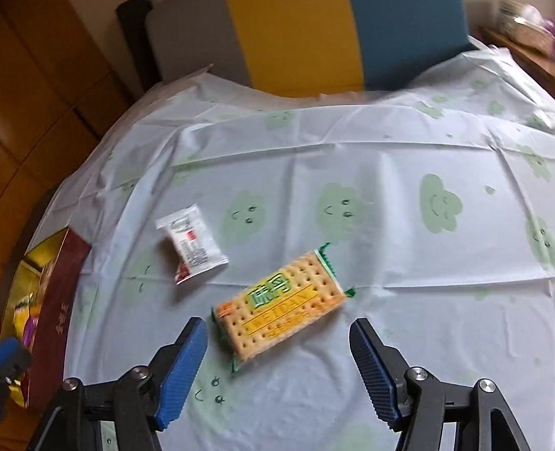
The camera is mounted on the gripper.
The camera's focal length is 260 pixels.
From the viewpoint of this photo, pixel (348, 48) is 63.4 cm away.
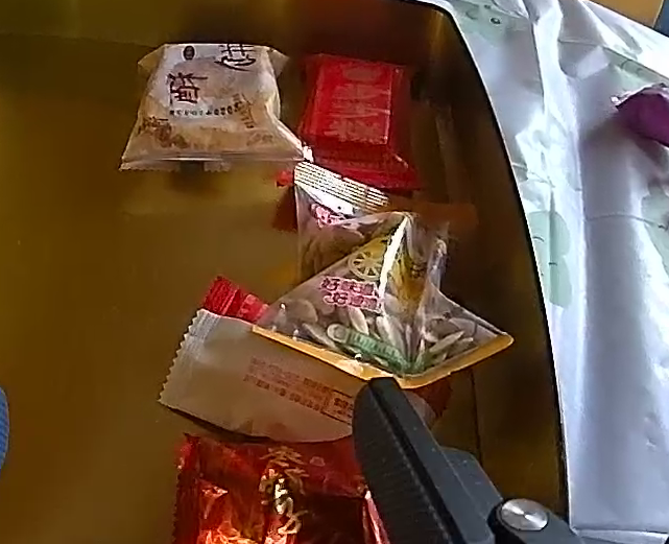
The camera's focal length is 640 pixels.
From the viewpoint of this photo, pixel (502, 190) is 23.4 cm away.
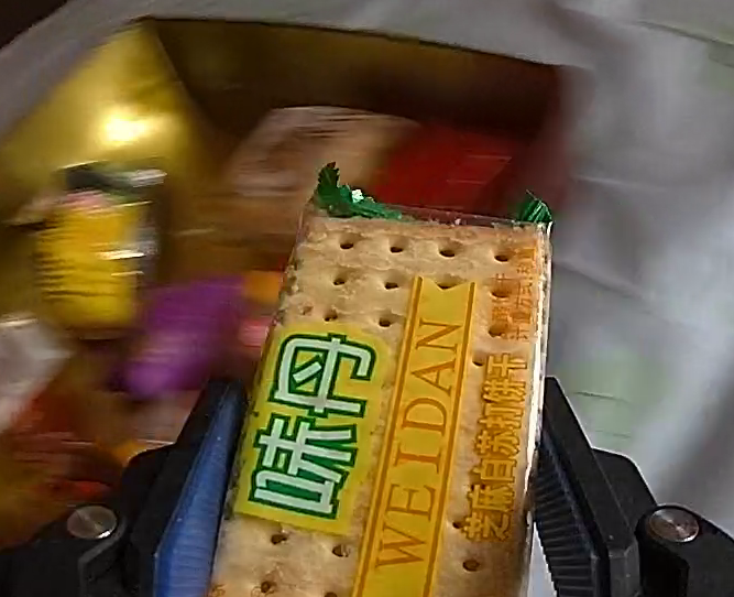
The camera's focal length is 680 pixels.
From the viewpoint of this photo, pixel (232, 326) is 23.2 cm away.
